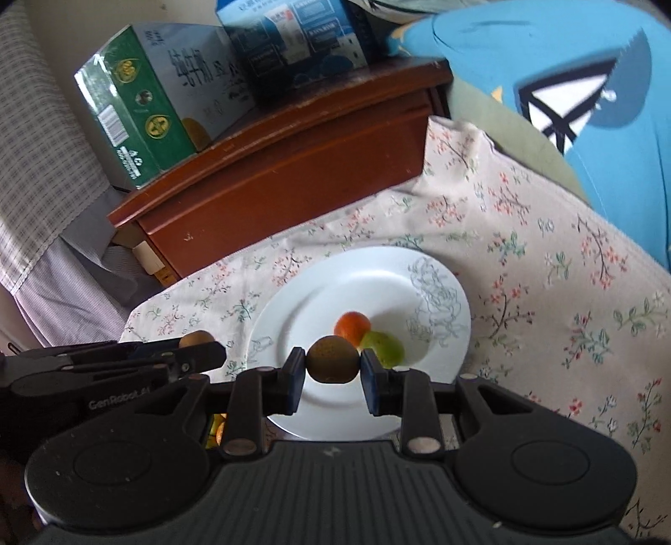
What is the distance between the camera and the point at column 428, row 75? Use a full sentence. Measured from the camera, the point at column 428, row 75 is 29.0 centimetres away.
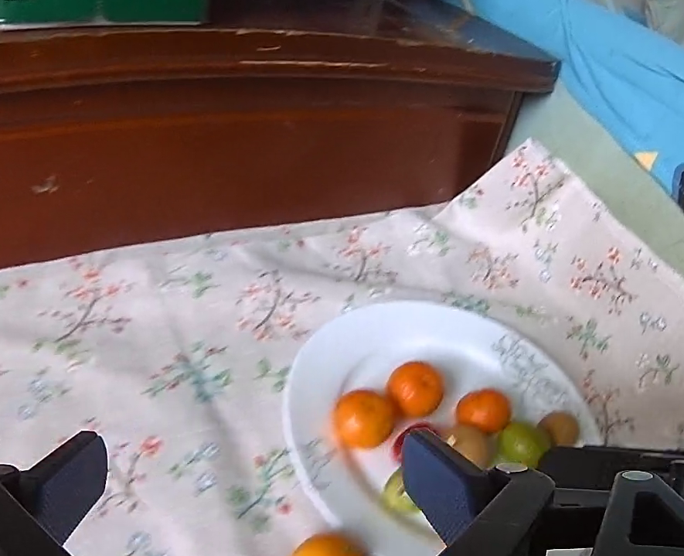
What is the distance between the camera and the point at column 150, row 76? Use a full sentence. Measured from the camera, the point at column 150, row 76 is 28.7 centimetres away.
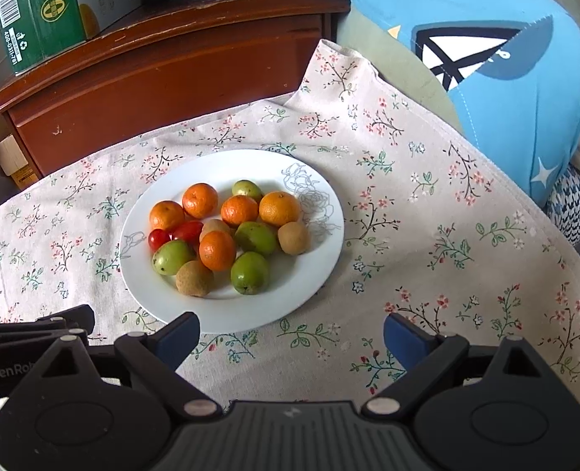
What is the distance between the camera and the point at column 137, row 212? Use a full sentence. Measured from the camera, the point at column 137, row 212 is 28.4 centimetres away.
